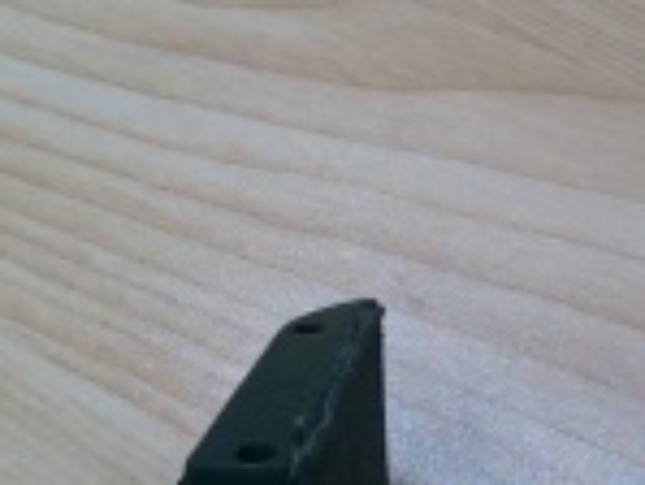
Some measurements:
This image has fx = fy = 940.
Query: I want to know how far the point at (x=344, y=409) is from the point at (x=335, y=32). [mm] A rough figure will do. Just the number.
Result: 98
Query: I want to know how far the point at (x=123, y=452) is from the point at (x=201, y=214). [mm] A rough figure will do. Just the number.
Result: 38
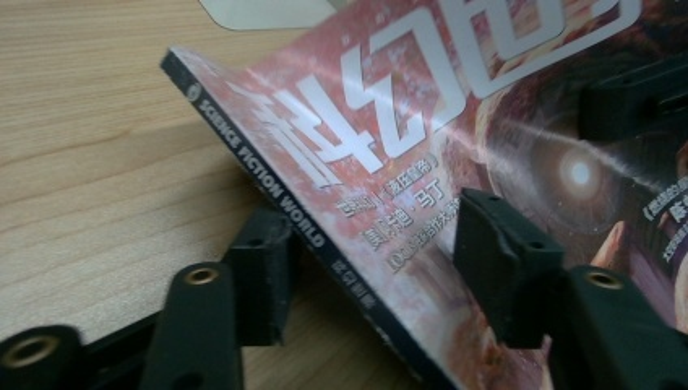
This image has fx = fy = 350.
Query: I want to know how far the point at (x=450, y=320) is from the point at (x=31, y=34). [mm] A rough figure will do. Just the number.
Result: 179
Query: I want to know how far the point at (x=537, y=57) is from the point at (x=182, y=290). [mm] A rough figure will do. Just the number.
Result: 142
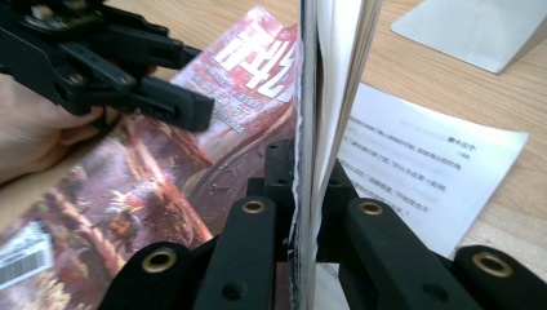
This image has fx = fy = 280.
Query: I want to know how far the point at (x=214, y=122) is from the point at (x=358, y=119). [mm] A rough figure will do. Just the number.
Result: 89
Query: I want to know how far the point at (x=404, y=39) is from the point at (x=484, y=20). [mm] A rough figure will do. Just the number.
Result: 51
